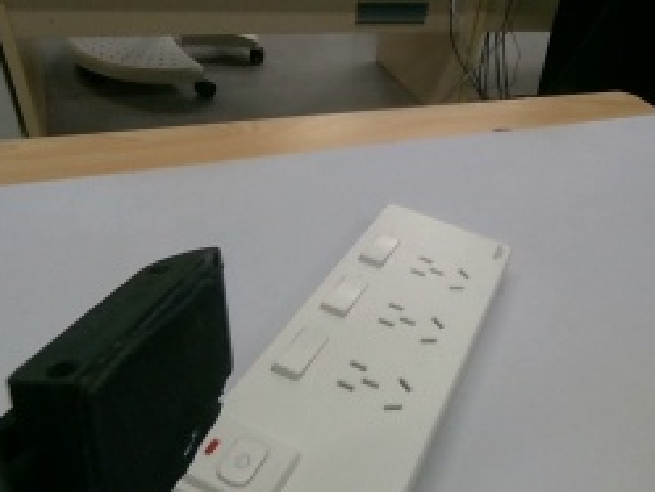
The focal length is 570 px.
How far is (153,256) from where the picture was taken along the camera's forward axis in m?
0.36

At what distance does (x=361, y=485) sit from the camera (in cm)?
22.2

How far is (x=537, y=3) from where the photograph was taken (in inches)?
63.13

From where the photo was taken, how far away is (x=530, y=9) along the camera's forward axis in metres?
1.61

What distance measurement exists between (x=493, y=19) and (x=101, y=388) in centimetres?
175.8

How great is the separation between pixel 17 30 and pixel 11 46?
0.04 metres

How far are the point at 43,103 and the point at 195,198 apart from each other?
148.9 centimetres

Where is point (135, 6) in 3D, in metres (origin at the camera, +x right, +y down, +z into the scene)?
(-0.425, -0.540, 1.356)

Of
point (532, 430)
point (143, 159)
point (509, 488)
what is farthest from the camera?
point (143, 159)

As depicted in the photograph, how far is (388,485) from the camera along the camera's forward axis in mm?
222

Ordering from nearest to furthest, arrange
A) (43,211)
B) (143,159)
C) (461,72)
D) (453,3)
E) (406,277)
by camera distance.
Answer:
1. (406,277)
2. (43,211)
3. (143,159)
4. (453,3)
5. (461,72)

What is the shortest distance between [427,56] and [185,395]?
1914mm

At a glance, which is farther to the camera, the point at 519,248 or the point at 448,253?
the point at 519,248

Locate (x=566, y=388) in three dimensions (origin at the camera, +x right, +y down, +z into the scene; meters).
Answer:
(0.128, 0.076, 0.291)

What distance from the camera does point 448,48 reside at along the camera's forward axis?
1717 mm

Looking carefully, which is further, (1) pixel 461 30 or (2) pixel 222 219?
(1) pixel 461 30

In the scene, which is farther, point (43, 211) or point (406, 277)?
point (43, 211)

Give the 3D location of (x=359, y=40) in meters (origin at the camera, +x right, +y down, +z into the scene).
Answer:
(0.138, -0.869, 2.413)

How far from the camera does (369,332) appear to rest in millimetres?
282

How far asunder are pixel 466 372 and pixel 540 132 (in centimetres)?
31.5

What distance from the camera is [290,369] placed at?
0.26m

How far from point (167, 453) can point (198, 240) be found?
0.30 m

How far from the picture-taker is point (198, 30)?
4.687 ft
